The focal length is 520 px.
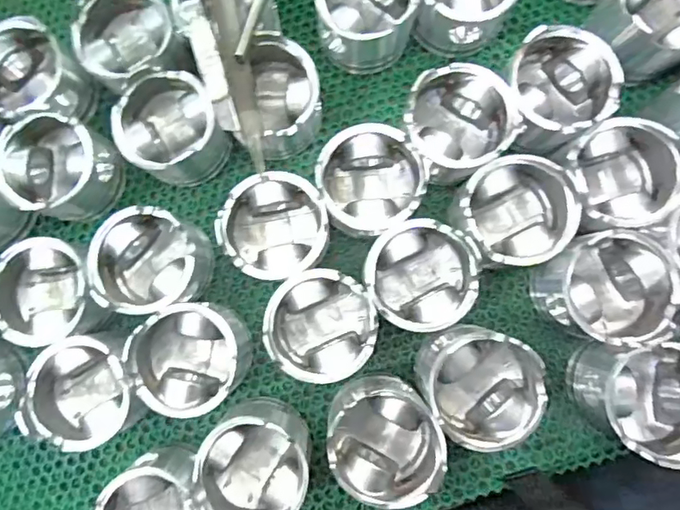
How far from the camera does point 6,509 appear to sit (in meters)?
0.488

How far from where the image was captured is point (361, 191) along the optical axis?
0.488m

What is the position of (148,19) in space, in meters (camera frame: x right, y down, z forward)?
(-0.175, -0.215, 0.452)

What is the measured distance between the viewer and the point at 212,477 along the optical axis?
458 millimetres

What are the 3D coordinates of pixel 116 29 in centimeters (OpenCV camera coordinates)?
(-22.1, -22.3, 48.8)

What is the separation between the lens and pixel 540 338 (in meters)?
0.511

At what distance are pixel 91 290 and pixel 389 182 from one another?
0.278 metres

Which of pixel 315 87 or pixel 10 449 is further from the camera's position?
pixel 10 449

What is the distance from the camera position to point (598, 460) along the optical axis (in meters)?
0.503

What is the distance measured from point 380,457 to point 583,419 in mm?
195

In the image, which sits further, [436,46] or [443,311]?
[436,46]

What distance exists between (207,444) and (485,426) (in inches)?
9.02

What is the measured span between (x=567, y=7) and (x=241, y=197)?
37.6cm

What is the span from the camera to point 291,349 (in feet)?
1.565

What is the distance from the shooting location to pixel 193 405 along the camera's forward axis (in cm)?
43.8

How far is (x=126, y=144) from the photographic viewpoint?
0.449 meters

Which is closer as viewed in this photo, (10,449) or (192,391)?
(192,391)

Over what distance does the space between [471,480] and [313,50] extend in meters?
0.441

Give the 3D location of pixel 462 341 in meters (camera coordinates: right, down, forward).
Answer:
(0.099, 0.070, 0.440)

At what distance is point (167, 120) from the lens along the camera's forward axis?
0.492 m
